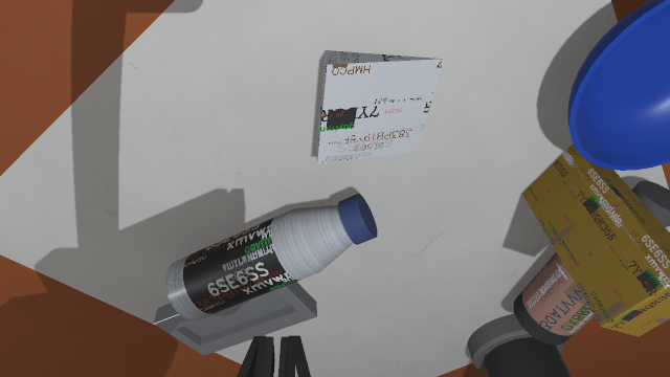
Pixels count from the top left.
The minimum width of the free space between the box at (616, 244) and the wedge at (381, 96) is 8.8 cm.
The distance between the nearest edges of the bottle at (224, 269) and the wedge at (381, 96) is 2.4 cm.
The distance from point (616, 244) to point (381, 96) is 14.7 cm.
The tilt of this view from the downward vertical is 42°.
